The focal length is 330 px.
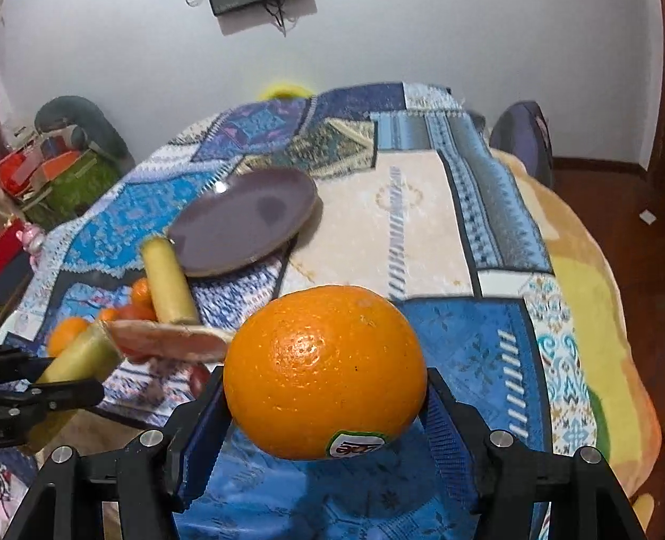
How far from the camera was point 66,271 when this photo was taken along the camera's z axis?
0.384 meters

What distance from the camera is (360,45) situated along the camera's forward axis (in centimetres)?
114.1

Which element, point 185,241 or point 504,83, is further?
point 504,83

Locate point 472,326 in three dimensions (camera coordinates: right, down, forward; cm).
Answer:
(10.3, 4.0, 22.4)

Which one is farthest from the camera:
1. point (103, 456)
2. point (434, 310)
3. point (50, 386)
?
point (434, 310)

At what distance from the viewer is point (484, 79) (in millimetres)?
1183

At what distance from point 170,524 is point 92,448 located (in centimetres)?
22.0

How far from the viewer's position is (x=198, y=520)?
134 millimetres

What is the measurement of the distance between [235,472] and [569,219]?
443 mm

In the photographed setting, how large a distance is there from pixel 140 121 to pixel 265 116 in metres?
1.152

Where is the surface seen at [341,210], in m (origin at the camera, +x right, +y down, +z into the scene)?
(0.010, -0.065, 0.356)

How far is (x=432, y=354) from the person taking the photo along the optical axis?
0.216 meters

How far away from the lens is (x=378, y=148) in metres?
0.483

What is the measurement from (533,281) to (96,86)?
191.5 centimetres

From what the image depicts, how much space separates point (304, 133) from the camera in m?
0.575

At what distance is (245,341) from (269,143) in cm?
56.8

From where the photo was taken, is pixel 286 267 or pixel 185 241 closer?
pixel 286 267

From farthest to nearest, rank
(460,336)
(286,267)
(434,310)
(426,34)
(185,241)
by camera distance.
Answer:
(426,34) > (185,241) > (286,267) > (434,310) > (460,336)

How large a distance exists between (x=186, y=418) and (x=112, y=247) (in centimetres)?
43.7

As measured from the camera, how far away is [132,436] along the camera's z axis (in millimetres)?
187

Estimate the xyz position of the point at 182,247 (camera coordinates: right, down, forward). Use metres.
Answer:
(-0.175, -0.029, 0.360)

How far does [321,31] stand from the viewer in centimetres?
110.3

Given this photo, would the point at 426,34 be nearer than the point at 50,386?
No
